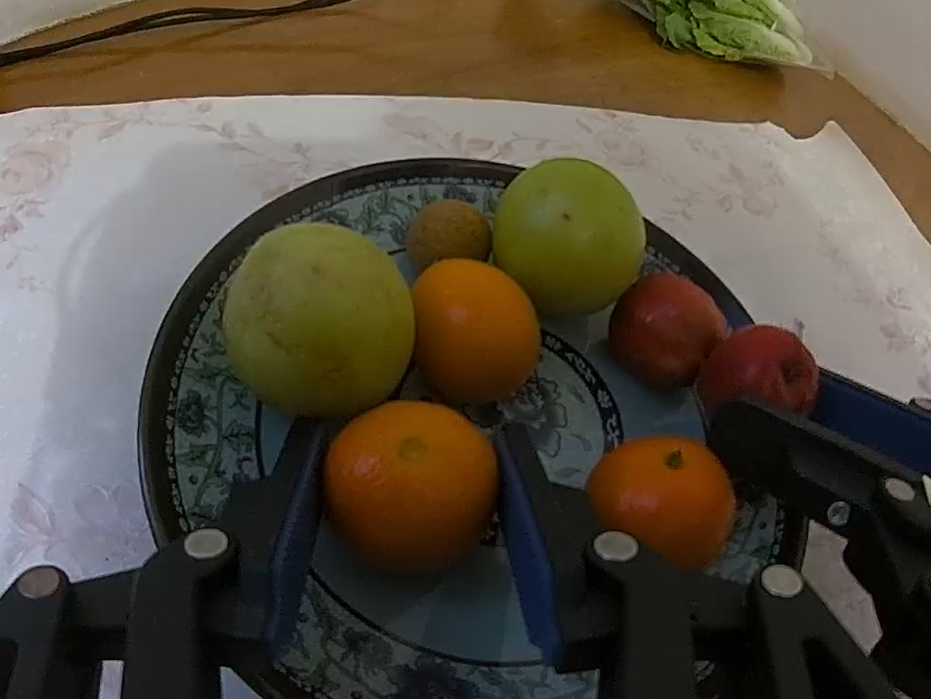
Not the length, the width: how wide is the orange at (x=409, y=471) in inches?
Just about 1.3 inches.

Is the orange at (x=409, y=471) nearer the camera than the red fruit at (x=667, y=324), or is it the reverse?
Going with the orange.

